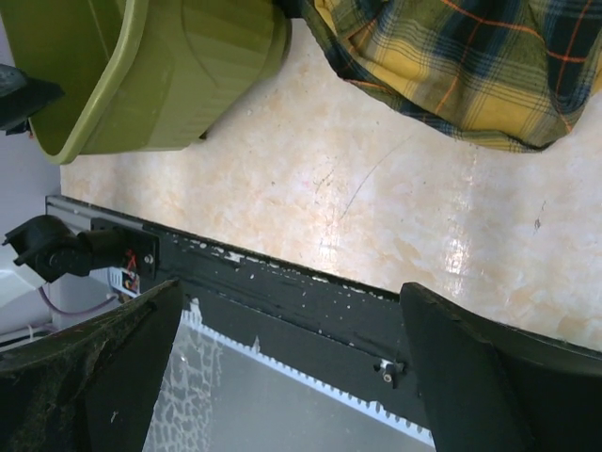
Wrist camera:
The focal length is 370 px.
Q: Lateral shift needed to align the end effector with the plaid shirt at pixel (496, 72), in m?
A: right: 0.154 m
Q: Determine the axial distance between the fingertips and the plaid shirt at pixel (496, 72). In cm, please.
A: 19.1 cm
